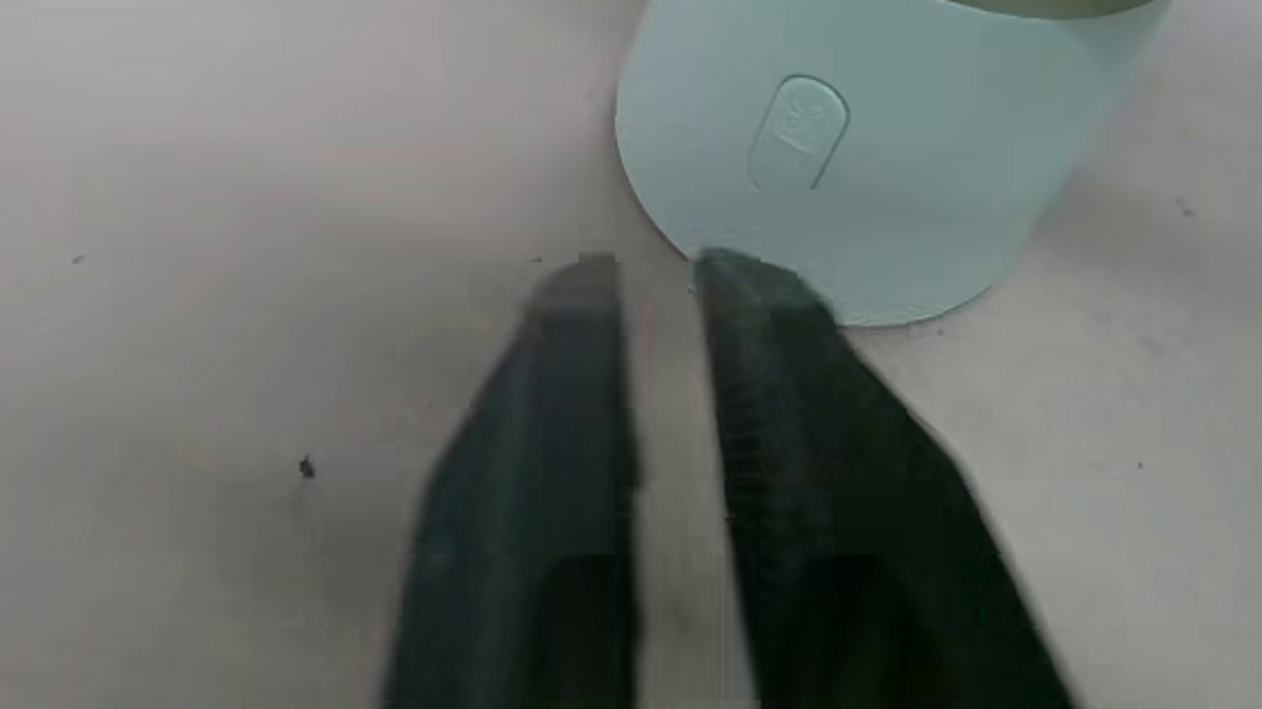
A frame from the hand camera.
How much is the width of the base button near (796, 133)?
Roughly 0.010 m.
